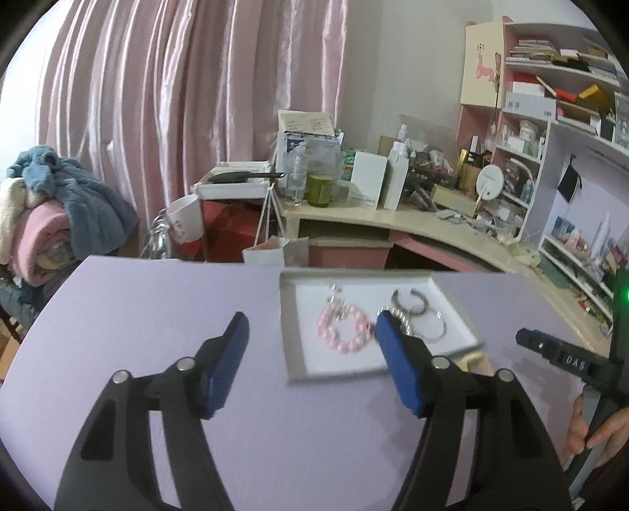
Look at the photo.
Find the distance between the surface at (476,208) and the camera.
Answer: 89.2 cm
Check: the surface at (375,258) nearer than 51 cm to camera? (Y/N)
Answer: N
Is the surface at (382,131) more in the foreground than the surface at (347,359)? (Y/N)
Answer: N
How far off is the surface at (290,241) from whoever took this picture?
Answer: 70.8 cm
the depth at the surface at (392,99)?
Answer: 90.6 cm
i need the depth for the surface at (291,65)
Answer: 75.2 cm
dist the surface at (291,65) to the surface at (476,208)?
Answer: 100.7 cm
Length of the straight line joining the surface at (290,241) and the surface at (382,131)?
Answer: 72.2 cm
